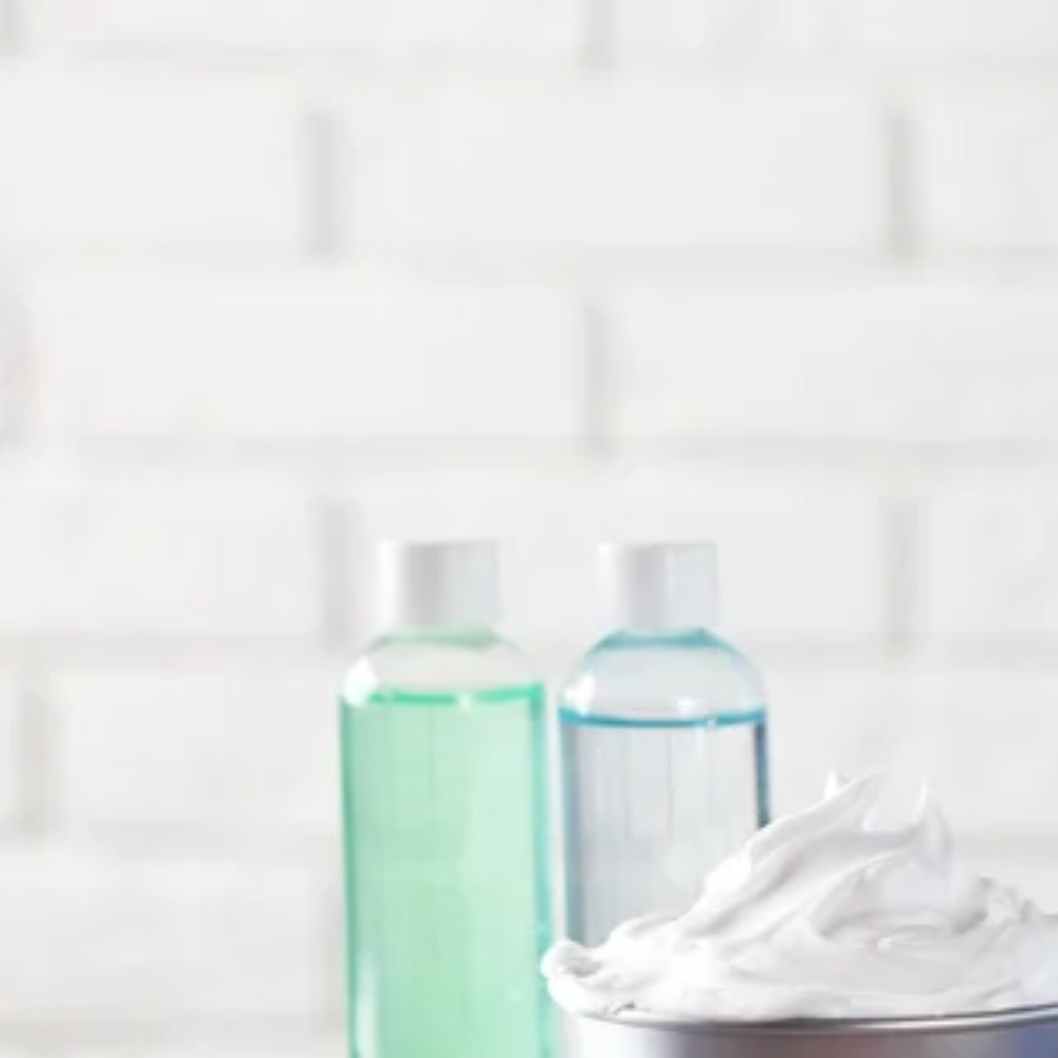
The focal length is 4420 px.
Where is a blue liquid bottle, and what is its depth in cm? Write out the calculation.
Position in the image: (659, 742)
Opposite edges: (639, 916), (679, 545)
Span in the image = √((679 − 639)² + (916 − 545)²) = 373 px
True span ≈ 7.8 cm
Distance = focal length × true span ÷ span in the image = 4420 × 7.8 ÷ 373 = 92.4 cm
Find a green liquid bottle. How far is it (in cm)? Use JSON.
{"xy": [448, 872], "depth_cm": 92.2}
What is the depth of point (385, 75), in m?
1.228
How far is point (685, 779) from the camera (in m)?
0.924
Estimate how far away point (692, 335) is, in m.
1.228
